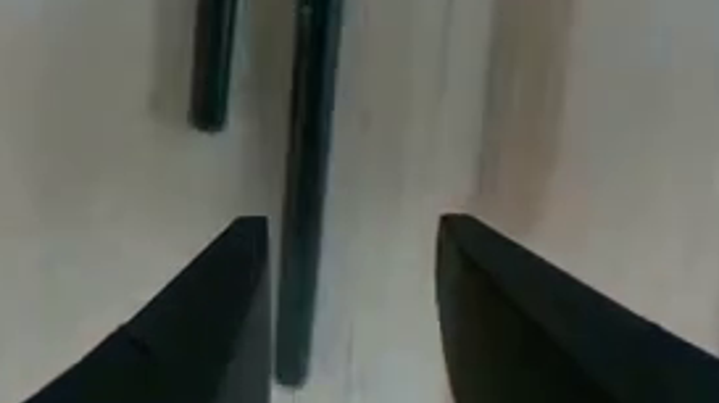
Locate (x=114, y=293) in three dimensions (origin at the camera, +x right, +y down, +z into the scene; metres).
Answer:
(-0.035, 0.013, 0.120)

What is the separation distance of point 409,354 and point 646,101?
51mm

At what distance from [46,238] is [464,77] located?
0.062 meters

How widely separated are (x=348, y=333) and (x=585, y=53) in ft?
0.172

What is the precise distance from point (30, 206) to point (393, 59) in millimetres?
53

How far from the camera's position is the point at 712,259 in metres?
0.136

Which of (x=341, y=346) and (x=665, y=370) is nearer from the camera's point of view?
(x=665, y=370)

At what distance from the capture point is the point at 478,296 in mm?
93

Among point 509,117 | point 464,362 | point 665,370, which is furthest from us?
point 509,117

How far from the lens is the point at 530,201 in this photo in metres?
0.126

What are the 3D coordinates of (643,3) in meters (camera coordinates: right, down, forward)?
(0.039, -0.027, 0.119)

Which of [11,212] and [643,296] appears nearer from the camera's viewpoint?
[11,212]

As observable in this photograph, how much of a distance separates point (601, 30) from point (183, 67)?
5.8cm

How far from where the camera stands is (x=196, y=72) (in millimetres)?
110

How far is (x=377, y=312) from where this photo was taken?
12.8cm

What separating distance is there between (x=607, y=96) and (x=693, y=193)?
2.1cm

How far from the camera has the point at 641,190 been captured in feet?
0.424

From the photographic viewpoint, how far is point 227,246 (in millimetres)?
94

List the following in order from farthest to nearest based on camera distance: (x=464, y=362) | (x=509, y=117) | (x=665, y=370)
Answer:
(x=509, y=117) → (x=464, y=362) → (x=665, y=370)

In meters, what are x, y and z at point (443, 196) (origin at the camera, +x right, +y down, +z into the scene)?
(0.012, -0.001, 0.124)

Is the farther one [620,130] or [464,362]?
[620,130]

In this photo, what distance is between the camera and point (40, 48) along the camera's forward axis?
106 millimetres

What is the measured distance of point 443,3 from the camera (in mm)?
114
